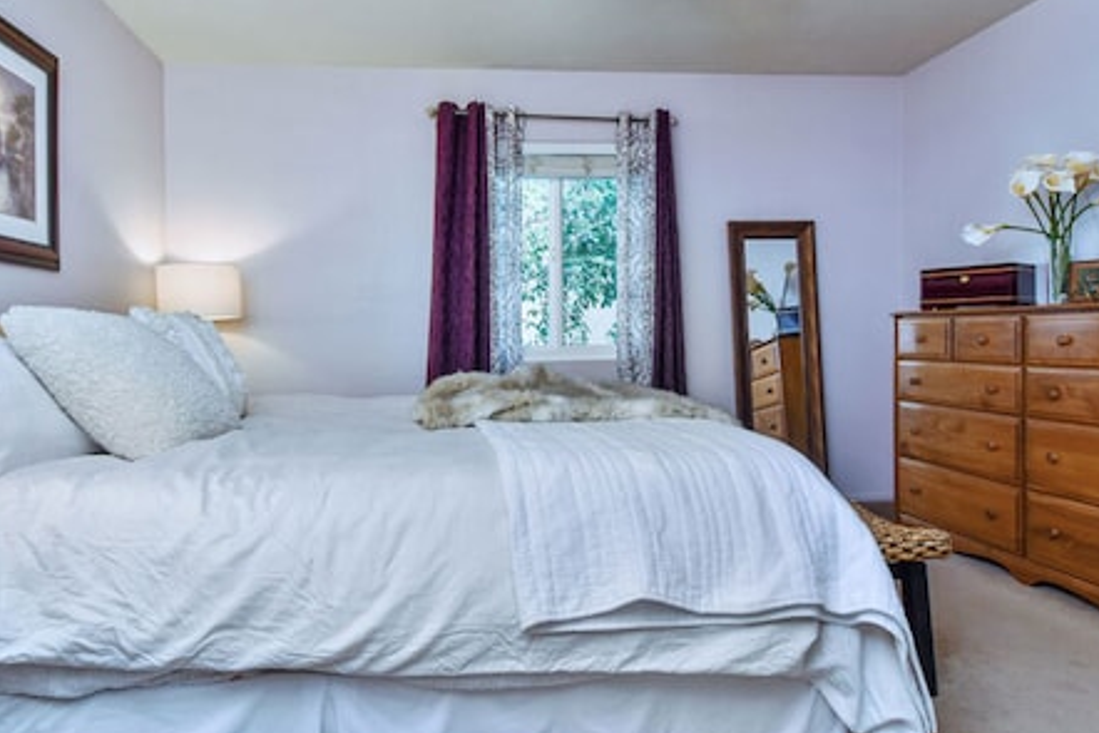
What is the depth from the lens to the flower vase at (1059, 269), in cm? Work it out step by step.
Edge pixels: (1060, 236), (1060, 303)
True size parallel to the image plane ≈ 27.1 cm
Apparent size = 303 - 236 = 67 px
Focal length ≈ 680 px
Depth = focal length × true size / apparent size = 680 × 27.1 / 67 = 275.0 cm
